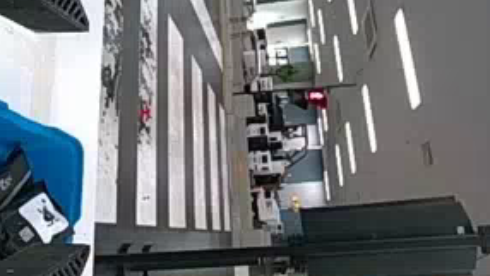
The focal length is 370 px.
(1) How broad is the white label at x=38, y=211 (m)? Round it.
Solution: Close to 0.03 m.
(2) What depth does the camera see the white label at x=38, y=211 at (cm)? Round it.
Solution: I'd estimate 46 cm.
